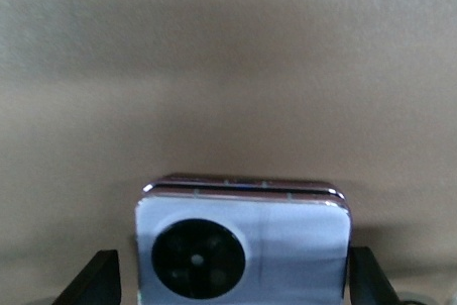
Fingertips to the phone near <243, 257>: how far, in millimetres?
~28 millimetres
